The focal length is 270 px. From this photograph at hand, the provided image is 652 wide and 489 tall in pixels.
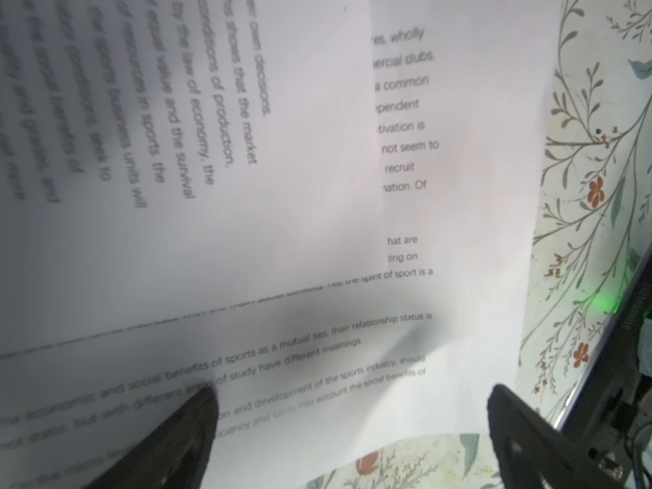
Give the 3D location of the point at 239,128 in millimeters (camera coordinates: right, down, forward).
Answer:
(-28, -36, 94)

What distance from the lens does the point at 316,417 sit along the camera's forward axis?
0.113 m

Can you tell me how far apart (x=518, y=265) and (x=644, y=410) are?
0.150 metres

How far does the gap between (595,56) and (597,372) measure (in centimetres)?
17.4

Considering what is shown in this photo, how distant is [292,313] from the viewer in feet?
0.347

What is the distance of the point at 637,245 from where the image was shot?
160 millimetres

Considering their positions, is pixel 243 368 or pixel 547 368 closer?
pixel 243 368

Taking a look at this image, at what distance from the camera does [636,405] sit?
0.159m

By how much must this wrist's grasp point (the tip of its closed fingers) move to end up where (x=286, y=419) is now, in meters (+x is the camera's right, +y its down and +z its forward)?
(-0.024, 0.013, 0.016)

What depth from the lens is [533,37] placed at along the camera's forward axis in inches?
4.81

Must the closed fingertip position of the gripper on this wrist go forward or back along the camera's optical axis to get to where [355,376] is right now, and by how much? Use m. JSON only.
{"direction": "forward", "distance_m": 0.022}

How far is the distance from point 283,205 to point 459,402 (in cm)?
12.4

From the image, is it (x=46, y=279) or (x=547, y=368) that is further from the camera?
(x=547, y=368)

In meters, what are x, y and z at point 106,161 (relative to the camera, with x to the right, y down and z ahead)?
(-0.063, -0.023, 0.087)

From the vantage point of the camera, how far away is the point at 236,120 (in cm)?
9.3

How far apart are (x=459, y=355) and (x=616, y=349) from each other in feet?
0.398

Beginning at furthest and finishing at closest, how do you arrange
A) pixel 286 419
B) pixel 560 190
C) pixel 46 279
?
1. pixel 560 190
2. pixel 286 419
3. pixel 46 279

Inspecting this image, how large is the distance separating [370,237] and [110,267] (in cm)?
8.6

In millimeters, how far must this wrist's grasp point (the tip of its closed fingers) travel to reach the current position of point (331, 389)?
21

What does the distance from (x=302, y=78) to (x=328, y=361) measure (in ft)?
0.328

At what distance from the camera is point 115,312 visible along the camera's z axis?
3.61 inches

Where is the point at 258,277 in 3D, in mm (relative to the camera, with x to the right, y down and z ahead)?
(-24, 11, 101)

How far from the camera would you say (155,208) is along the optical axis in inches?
3.58

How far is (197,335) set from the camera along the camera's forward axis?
0.098 m

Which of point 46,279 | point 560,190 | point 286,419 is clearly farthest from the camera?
point 560,190

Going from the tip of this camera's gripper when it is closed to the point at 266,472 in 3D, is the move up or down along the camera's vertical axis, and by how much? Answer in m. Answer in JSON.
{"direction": "down", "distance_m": 0.032}
